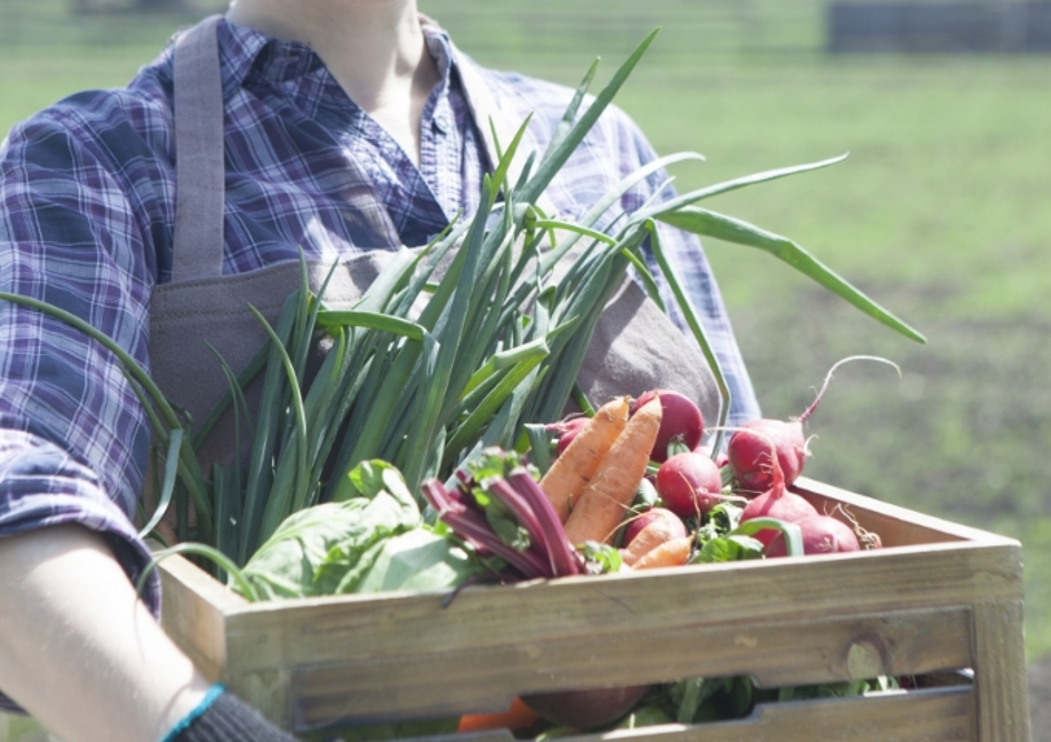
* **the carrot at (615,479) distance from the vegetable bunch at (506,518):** 14.6cm
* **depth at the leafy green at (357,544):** 94.6cm
